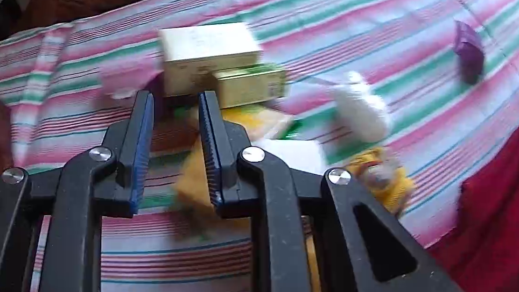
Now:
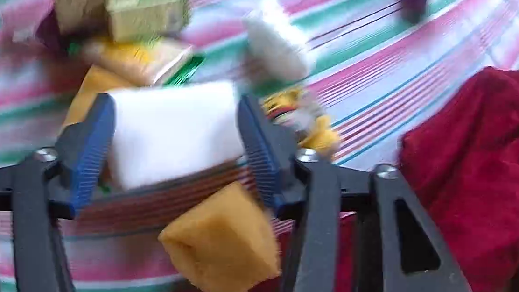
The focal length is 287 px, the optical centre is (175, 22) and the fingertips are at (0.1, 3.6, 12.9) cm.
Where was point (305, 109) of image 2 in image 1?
[386, 163]
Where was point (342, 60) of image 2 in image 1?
[415, 121]
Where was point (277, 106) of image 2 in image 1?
[364, 161]
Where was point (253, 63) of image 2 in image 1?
[342, 128]
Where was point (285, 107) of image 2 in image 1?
[371, 162]
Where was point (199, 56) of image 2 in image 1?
[297, 123]
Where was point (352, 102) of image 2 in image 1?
[424, 156]
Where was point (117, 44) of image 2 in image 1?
[224, 109]
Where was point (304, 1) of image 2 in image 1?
[380, 72]
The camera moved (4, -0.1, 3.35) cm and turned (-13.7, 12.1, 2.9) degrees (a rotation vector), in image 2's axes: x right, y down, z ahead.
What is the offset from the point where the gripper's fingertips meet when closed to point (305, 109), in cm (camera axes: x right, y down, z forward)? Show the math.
Match in image 1: (386, 163)
Lens distortion: too large to triangulate
Depth ≈ 16.2 cm
Right of the camera ≈ 8.2 cm
Down from the camera ≈ 5.5 cm
Offset = (right, down, depth) - fingertips = (8.2, 5.5, 16.2) - (0.1, 3.6, 12.9) = (8.1, 1.9, 3.3) cm
Between the fingers? no
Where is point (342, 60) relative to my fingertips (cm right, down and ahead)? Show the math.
Match in image 1: (415, 121)
Lens distortion: too large to triangulate
Depth ≈ 21.9 cm
Right of the camera ≈ 14.6 cm
Down from the camera ≈ 3.3 cm
Offset = (right, down, depth) - fingertips = (14.6, 3.3, 21.9) - (0.1, 3.6, 12.9) = (14.5, -0.3, 9.0) cm
Between the fingers? no
